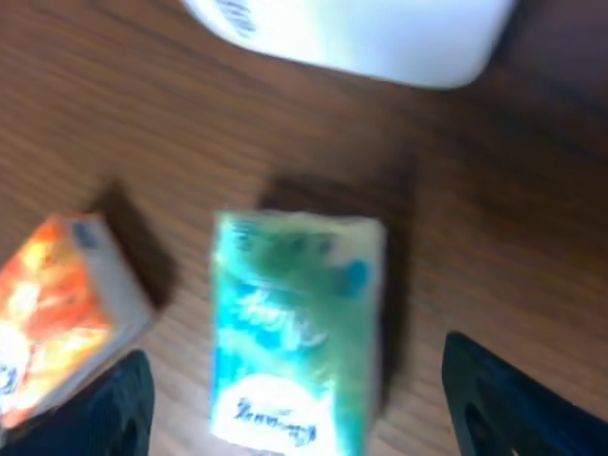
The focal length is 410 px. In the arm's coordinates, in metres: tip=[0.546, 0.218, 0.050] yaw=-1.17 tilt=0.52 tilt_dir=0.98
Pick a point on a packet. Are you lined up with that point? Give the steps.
Packet: pixel (295, 260)
Where the gripper would land: (306, 351)
Offset right in the picture ~ -0.004 m
Offset up in the picture ~ 0.024 m
Picture right, in the arm's axes = (cos(yaw), sin(yaw)) = (cos(-1.17), sin(-1.17)) = (0.390, -0.921)
Picture up, in the arm's axes = (-sin(yaw), cos(yaw)) = (0.921, 0.390)
Move = offset right * picture right + offset up * picture up = -0.004 * (0.390, -0.921) + 0.024 * (0.921, 0.390) = (0.021, 0.013) m
New position = tip + move = (0.546, 0.218) + (0.021, 0.013) = (0.567, 0.231) m
Distance to move = sqrt(0.021**2 + 0.013**2) = 0.025 m
Lined up (within 0.02 m)? 0.025 >= 0.02, so no
